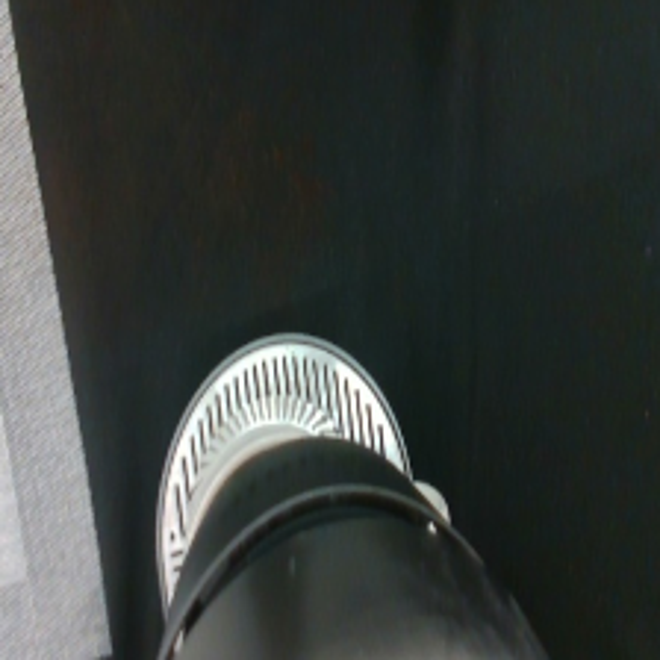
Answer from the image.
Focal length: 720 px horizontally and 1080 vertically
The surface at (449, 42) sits 45.2 centimetres from the camera.
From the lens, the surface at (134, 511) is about 43.4 centimetres away.
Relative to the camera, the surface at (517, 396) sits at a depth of 46.3 centimetres.
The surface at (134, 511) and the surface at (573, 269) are 29.1 centimetres apart.
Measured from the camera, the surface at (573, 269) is 46.6 centimetres away.
